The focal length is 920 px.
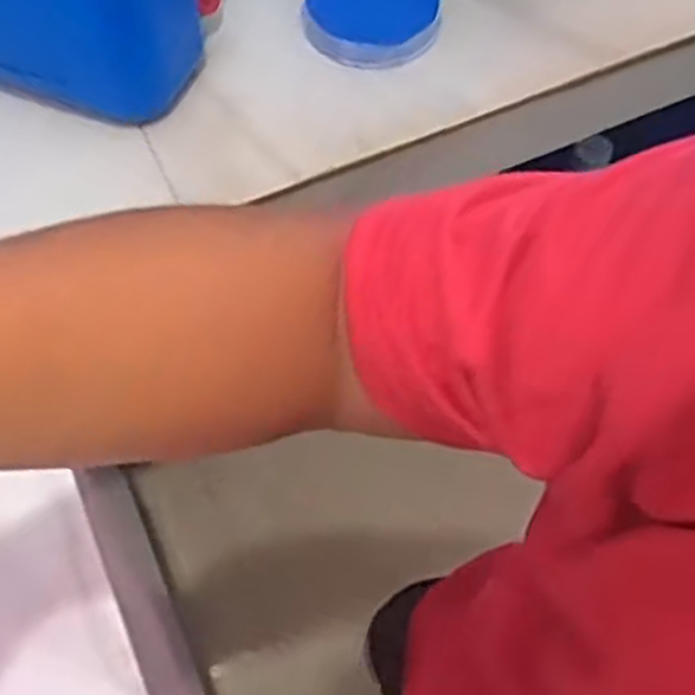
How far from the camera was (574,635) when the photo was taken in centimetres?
35.2

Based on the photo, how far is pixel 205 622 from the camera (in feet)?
4.446

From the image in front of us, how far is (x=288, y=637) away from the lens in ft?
4.529

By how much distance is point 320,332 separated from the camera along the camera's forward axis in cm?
33.4

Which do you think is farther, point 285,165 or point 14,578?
point 285,165

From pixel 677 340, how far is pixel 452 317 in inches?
2.90

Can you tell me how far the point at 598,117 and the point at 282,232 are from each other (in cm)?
61.9

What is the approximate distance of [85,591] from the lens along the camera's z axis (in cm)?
58.8

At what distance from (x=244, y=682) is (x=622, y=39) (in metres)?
1.007

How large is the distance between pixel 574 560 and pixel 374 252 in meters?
0.135

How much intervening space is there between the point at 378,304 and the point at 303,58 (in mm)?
569

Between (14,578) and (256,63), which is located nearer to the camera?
(14,578)

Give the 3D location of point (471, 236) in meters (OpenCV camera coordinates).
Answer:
(0.043, -0.039, 0.325)

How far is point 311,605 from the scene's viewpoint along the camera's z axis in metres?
1.378

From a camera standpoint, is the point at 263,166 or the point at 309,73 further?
the point at 309,73

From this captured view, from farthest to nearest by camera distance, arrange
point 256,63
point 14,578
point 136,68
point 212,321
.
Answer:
1. point 256,63
2. point 136,68
3. point 14,578
4. point 212,321

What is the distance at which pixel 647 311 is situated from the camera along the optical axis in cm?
26.4

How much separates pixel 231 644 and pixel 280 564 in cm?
14.1

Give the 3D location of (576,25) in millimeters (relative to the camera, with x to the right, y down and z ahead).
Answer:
(242, -341, 971)

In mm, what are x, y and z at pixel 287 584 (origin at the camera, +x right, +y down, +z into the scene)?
(-89, 343, 1363)

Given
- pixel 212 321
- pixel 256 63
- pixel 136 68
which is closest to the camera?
pixel 212 321

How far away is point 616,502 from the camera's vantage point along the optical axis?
1.036ft

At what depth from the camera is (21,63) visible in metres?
0.720
